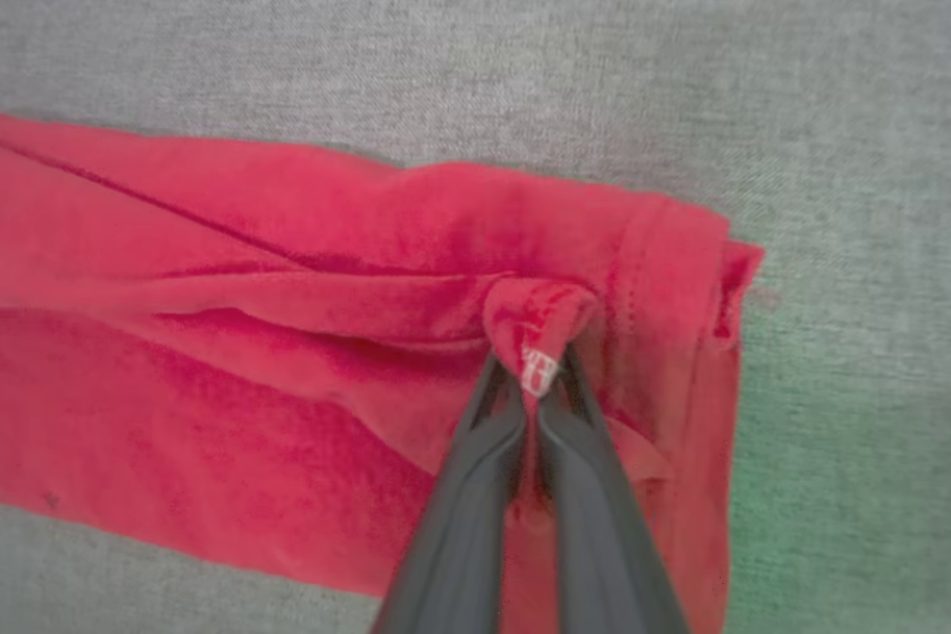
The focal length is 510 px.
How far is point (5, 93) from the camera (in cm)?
14.8
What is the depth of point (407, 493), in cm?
11.0
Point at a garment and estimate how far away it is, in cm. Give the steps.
Location: (178, 323)
Edges: (263, 569), (313, 147)
Apparent size = √((313 - 263)² + (569 - 147)²) = 425 px
True size ≈ 9.7 cm
Depth = focal length · true size / apparent size = 510 · 9.7 / 425 = 11.6 cm
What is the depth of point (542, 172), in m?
0.120
